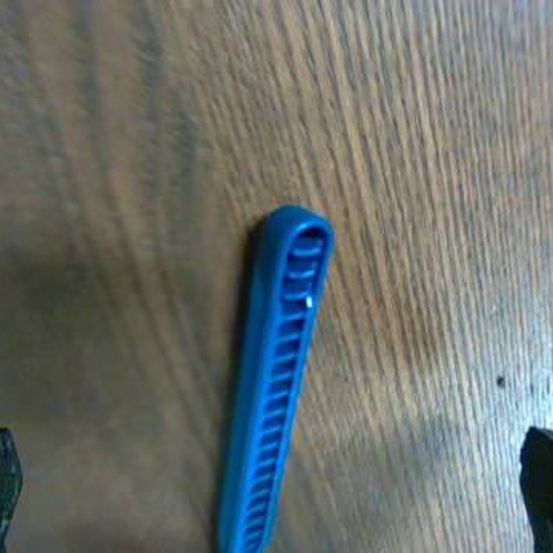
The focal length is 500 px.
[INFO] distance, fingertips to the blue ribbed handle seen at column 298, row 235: 43 millimeters.
